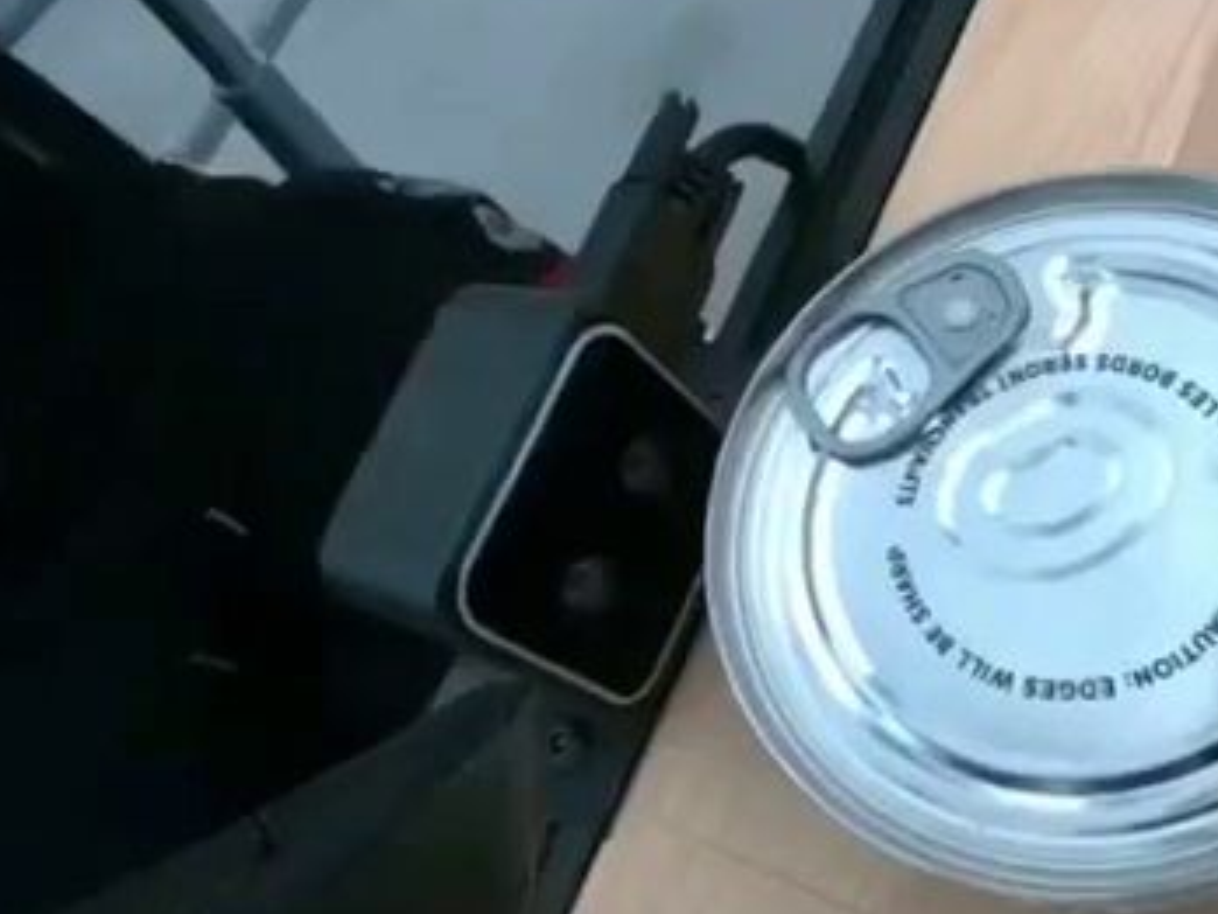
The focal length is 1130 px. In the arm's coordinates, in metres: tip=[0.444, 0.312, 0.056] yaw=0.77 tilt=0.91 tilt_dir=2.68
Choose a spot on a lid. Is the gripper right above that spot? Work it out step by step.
Lid: pixel (1121, 541)
Spot straight below the gripper: (894, 726)
Offset right in the image ≈ 0.024 m
Offset up in the image ≈ 0.016 m
Image right, in the arm's axes = (cos(yaw), sin(yaw)) = (cos(0.77), sin(0.77)) = (0.718, 0.696)
Image up, in the arm's axes = (-sin(yaw), cos(yaw)) = (-0.696, 0.718)
Move = offset right × image right + offset up × image up = 0.024 × (0.718, 0.696) + 0.016 × (-0.696, 0.718) = (0.006, 0.028) m
New position = tip + move = (0.444, 0.312) + (0.006, 0.028) = (0.450, 0.340) m
Length of the move = √(0.006² + 0.028²) = 0.029 m
Lined up (within 0.02 m)? 0.029 ≥ 0.02, so no
